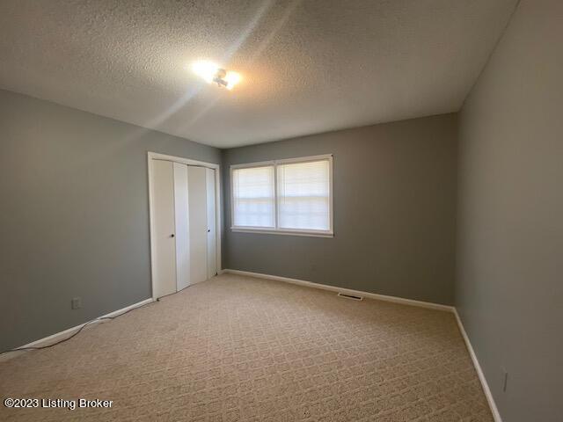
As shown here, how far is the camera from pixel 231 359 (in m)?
2.16

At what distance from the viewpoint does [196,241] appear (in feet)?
14.0

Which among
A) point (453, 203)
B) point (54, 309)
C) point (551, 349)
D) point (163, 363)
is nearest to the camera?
point (551, 349)

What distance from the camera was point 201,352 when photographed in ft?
7.38

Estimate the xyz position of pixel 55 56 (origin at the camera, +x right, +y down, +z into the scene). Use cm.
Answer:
(-170, -116, 174)

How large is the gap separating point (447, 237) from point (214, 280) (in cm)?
380

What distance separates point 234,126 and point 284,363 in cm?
300

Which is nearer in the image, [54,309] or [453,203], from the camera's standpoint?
[54,309]

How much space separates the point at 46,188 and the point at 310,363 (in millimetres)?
3210

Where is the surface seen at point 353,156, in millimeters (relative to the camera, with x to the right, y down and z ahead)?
(1095, -826, 3541)

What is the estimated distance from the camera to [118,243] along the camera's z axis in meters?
3.08

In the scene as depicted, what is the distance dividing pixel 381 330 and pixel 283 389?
1.37 metres

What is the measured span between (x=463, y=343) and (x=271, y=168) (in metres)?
3.53

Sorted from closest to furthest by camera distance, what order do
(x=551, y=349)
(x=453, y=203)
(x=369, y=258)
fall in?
(x=551, y=349)
(x=453, y=203)
(x=369, y=258)

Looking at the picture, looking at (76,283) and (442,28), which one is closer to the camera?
(442,28)

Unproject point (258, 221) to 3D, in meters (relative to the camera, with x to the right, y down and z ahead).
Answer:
(-0.45, 0.21, 4.51)

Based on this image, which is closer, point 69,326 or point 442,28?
point 442,28

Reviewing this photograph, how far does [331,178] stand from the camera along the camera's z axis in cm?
371

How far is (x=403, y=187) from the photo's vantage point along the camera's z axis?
3.21 m

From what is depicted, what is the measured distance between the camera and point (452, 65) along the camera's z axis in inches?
74.6

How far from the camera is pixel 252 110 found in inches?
111

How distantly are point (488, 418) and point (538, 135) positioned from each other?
1.79 meters

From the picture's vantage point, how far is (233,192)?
4734 millimetres
